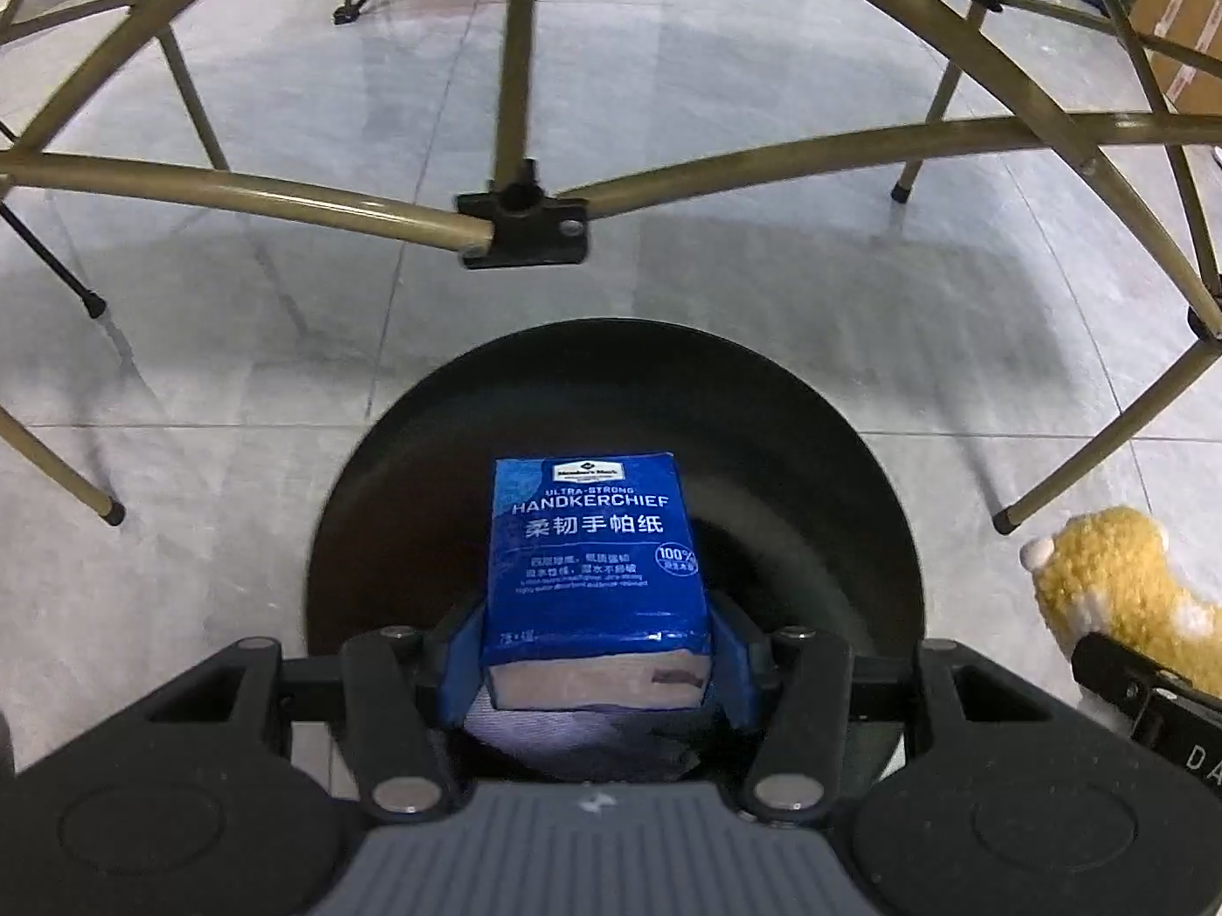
Of the plush seen at column 1101, row 576 and the blue packet seen at column 596, row 595, which is a longer way from the camera? Reply in plain English.
The plush, by depth.
Does the blue packet seen at column 596, row 595 fit in 2.4 centimetres of space side to side? Return a boolean.
false
How much is the distance from the blue packet seen at column 596, row 595 to the plush seen at column 1101, row 576? Roughly is fine. Reply in plain English.
roughly 18 centimetres
